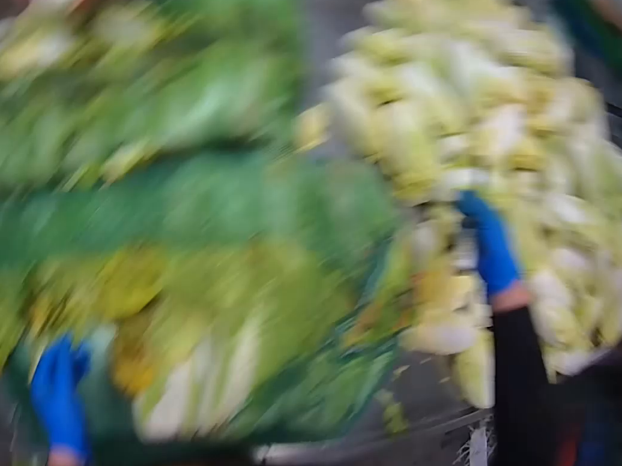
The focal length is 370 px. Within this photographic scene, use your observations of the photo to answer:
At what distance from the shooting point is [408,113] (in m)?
0.713

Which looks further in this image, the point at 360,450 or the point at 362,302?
the point at 360,450

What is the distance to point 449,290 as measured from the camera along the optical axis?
26.41 inches

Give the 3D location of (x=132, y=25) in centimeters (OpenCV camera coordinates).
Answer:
(-37.3, -46.1, 64.4)

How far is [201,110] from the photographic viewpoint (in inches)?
21.44

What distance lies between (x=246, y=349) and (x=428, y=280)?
0.382 metres

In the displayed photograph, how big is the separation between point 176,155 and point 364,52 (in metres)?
0.476

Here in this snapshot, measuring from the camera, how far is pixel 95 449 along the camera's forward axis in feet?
1.502

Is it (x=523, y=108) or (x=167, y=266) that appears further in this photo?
(x=523, y=108)

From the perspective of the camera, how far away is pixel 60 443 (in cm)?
29.5

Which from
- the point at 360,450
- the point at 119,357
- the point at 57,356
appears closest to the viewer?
the point at 57,356

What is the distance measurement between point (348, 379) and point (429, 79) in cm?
60.0

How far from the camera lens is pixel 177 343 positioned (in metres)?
0.499

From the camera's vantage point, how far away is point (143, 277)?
1.505 feet

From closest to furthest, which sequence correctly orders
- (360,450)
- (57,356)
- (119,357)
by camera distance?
(57,356)
(119,357)
(360,450)

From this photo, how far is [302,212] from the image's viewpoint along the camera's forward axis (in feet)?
1.791

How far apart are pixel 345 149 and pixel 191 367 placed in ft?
1.626

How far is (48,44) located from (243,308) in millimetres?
709

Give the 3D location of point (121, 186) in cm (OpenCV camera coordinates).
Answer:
(-28.3, -6.9, 49.8)

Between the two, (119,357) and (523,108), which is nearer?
(119,357)

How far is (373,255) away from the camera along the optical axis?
559 millimetres

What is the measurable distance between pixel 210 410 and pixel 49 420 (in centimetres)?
21.5

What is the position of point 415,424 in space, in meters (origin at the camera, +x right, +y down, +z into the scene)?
(0.240, 0.401, 0.688)
